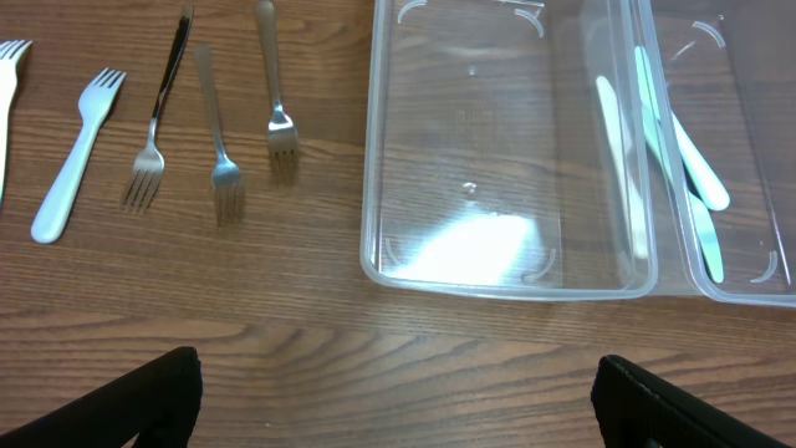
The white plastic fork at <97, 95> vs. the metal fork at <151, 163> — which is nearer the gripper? metal fork
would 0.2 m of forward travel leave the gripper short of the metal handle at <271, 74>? Yes
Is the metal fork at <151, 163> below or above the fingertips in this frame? Above
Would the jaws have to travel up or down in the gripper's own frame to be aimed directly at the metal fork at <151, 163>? Down
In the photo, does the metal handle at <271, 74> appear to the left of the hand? Yes
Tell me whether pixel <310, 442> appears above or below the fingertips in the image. Below
